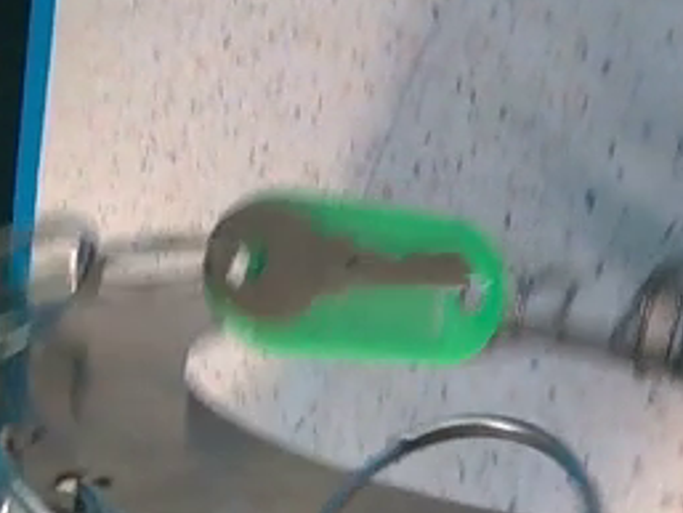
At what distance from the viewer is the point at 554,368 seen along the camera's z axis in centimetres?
23.4

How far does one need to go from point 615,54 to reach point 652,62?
0.45 inches

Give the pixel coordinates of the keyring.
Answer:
(160, 429)

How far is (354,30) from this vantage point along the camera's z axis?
319 mm

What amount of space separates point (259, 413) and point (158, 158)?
0.129m

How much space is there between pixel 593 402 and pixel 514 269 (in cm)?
4.2

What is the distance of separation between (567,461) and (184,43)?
10.04 inches

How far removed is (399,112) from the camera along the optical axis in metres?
0.295

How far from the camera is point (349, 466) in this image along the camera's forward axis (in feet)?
0.992

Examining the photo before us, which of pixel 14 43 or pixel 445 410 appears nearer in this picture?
pixel 445 410

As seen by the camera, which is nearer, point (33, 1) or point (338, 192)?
point (338, 192)

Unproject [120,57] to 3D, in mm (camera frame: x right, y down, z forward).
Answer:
(-88, -80, 473)

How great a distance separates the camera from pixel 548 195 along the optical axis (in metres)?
0.241

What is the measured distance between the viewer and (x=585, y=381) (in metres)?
0.225

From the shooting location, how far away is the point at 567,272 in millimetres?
233

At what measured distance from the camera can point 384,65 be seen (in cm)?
30.4

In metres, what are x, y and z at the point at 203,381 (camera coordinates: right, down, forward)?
(-0.049, 0.046, 0.388)

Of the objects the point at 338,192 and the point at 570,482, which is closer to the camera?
the point at 570,482
